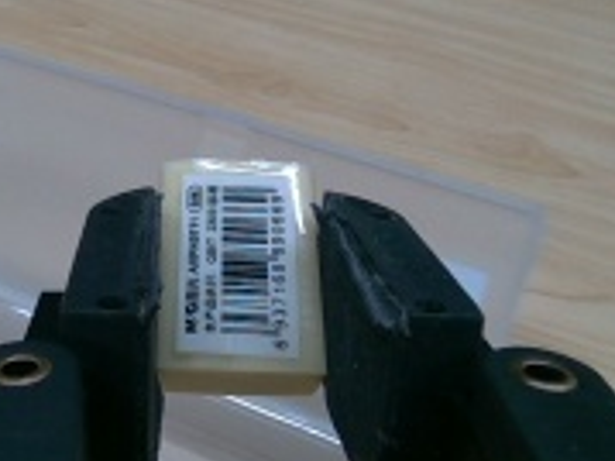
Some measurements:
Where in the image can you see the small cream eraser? (235, 318)
